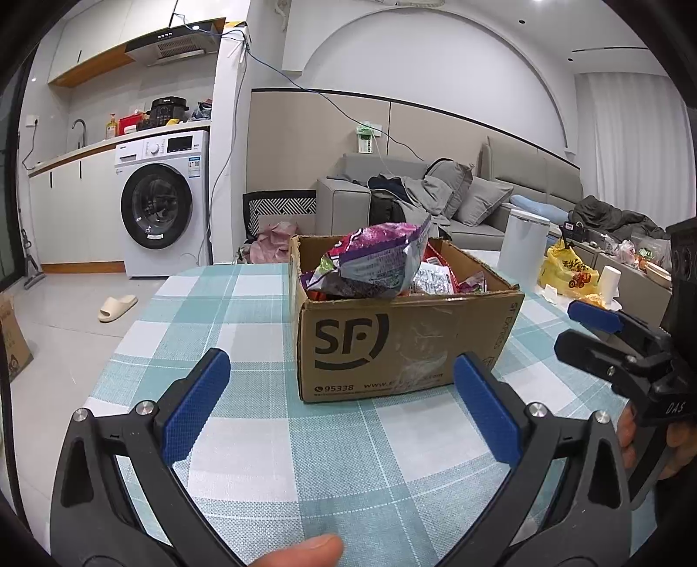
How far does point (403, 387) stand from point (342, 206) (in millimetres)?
1221

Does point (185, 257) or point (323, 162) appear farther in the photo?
point (323, 162)

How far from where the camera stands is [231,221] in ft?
4.774

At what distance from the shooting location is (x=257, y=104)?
1813 mm

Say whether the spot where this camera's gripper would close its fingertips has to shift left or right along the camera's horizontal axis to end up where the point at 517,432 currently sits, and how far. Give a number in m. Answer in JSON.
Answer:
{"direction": "right", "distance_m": 0.059}

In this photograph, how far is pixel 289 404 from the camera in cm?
25.9

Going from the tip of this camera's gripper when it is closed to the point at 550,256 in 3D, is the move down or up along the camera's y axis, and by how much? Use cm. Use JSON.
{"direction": "up", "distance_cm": 10.8}

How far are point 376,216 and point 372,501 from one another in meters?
1.417

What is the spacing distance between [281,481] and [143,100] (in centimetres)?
279.3

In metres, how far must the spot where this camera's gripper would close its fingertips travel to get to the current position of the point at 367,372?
0.138

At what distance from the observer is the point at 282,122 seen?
190.9 centimetres

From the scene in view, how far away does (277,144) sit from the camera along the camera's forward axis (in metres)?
1.971

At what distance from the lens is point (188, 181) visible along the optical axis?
4.402ft

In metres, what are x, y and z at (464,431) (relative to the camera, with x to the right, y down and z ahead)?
(0.129, 0.165, 0.224)

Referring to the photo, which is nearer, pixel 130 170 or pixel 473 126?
pixel 130 170

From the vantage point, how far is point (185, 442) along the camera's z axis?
6.6 cm

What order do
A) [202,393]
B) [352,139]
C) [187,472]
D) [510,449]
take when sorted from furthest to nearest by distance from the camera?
[352,139]
[187,472]
[202,393]
[510,449]

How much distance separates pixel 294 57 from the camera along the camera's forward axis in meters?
1.672

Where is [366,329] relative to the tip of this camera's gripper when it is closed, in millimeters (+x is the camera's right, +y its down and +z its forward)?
(22, 13, 98)

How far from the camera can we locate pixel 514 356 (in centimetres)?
33.5

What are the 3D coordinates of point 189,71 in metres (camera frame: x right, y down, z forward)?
(-1.320, -1.759, 1.541)

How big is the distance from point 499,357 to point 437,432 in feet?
0.601

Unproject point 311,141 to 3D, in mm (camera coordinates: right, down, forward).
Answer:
(-245, -1079, 1996)

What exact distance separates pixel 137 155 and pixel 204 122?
1.789 ft

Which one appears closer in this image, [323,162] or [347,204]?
[347,204]

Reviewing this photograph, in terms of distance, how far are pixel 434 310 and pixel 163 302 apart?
18.10 inches

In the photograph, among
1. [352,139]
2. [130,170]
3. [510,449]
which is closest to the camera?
[510,449]
